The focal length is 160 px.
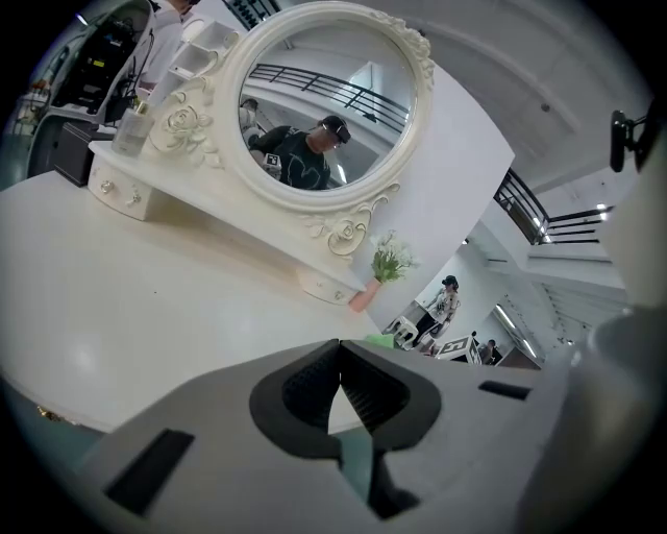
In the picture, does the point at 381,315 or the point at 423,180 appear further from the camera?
the point at 381,315

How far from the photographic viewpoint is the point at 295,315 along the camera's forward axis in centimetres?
31.4

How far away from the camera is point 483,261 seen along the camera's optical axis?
2.580m

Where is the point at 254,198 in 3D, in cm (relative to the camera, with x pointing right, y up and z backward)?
(-19.3, 15.7, -33.4)

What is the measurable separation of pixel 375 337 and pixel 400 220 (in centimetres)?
41.9

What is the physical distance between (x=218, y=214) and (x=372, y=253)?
1.494ft

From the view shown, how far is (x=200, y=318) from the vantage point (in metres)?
0.164

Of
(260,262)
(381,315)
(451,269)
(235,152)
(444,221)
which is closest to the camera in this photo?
(235,152)

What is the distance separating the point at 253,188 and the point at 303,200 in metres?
0.123

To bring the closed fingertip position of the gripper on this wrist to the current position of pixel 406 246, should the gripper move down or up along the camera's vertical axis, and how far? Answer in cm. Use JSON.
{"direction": "up", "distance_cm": 10.5}

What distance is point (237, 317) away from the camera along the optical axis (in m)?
0.211

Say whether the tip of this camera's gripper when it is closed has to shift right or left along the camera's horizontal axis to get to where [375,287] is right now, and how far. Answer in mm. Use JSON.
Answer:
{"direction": "right", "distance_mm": 124}

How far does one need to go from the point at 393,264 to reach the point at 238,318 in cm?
42.3

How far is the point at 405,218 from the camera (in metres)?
0.552

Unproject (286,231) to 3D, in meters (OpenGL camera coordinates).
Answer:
(-0.135, 0.091, -0.408)

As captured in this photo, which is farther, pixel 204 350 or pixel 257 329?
pixel 257 329

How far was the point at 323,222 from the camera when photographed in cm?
44.1

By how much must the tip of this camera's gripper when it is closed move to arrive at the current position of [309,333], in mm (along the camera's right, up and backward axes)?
(-62, -84, -188)

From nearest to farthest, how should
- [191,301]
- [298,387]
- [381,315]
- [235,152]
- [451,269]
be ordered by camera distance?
[298,387] < [191,301] < [235,152] < [381,315] < [451,269]

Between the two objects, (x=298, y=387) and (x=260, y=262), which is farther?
(x=260, y=262)

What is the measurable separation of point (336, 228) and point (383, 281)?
0.732 ft

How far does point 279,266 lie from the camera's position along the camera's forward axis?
1.412 ft

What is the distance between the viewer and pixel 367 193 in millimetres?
434

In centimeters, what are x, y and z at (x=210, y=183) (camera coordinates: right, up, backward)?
(-28.2, 18.3, -27.3)

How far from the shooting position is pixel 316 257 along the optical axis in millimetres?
453

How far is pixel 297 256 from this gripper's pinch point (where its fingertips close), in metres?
0.270

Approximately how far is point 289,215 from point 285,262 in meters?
0.140
